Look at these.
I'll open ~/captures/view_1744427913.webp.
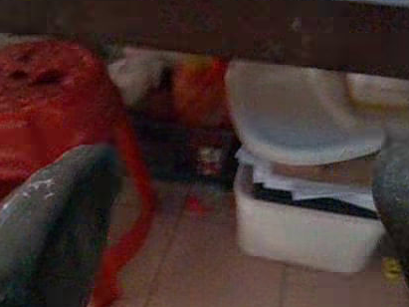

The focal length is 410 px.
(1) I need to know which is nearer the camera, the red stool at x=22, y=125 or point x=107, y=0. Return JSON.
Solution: {"result": "point x=107, y=0"}
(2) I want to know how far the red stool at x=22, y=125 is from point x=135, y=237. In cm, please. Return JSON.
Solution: {"result_cm": 39.8}
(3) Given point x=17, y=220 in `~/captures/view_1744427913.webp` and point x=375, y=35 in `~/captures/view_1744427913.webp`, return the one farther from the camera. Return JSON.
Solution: {"result": "point x=375, y=35 in `~/captures/view_1744427913.webp`"}
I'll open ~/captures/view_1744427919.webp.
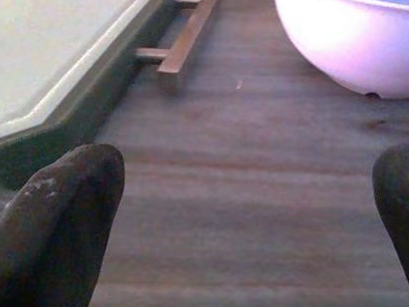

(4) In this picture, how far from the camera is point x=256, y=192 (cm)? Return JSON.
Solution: {"result_cm": 16.4}
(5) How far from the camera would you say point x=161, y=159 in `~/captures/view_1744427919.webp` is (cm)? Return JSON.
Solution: {"result_cm": 18.0}
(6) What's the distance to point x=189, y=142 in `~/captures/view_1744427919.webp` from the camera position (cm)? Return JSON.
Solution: {"result_cm": 18.9}
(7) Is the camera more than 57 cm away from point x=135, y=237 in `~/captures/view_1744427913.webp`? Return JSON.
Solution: {"result": true}
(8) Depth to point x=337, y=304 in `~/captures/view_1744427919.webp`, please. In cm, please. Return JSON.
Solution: {"result_cm": 12.8}
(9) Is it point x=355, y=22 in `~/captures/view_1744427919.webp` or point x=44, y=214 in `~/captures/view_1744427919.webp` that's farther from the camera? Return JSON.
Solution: {"result": "point x=355, y=22 in `~/captures/view_1744427919.webp`"}
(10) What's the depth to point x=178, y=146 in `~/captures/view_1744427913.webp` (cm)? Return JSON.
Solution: {"result_cm": 102.0}
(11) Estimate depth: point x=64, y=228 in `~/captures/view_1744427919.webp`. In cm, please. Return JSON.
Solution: {"result_cm": 6.9}
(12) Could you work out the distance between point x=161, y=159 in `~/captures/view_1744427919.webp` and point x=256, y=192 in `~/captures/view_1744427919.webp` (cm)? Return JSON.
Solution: {"result_cm": 4.6}
